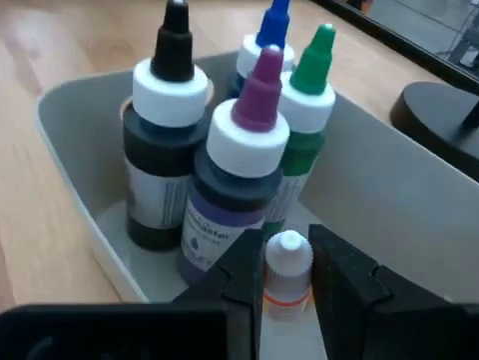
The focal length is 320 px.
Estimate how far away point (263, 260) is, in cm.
9.5
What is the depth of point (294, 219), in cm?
21.8
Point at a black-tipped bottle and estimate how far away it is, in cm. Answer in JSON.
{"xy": [163, 116], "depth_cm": 12.5}
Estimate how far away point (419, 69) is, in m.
0.50
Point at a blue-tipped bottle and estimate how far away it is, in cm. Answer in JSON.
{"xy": [270, 35], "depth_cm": 15.1}
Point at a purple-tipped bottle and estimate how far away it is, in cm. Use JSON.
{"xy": [236, 180], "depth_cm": 11.8}
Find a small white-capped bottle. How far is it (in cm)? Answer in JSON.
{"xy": [288, 249], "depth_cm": 9.1}
